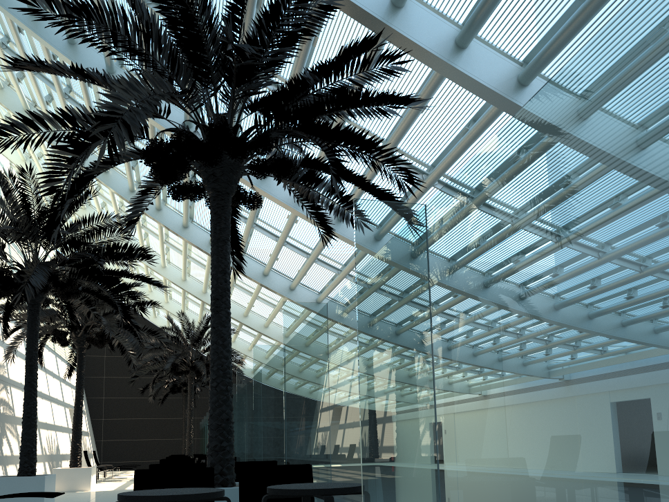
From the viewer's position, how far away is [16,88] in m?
18.2

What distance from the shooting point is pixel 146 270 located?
2700 cm

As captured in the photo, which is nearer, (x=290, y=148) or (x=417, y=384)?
(x=417, y=384)

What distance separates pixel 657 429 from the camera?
2.00 metres

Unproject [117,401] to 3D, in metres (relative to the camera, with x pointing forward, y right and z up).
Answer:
(34.36, -12.71, -8.72)

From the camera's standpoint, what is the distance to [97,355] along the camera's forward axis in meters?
34.9

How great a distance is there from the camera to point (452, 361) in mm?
3585

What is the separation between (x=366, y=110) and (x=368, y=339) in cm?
519

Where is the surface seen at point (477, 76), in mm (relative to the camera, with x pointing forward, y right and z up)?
(8281, 1849, 2204)

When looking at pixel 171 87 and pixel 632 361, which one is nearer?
pixel 632 361

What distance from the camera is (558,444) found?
2.51 meters

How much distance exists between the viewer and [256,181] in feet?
45.0

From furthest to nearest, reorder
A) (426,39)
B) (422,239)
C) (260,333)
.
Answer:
(260,333) > (426,39) > (422,239)

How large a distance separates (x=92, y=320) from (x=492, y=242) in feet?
47.9

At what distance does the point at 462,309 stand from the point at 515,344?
63 cm

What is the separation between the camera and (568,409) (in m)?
2.47

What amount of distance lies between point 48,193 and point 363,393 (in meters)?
3.80

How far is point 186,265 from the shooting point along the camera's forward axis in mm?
23017

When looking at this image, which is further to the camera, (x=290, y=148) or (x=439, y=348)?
(x=290, y=148)

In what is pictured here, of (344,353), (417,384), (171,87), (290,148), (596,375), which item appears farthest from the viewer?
(290,148)

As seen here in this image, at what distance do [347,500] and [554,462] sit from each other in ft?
11.4

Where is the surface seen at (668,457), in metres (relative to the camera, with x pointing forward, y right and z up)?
(1.93, 1.12, -0.69)

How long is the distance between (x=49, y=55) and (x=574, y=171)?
15.0 metres
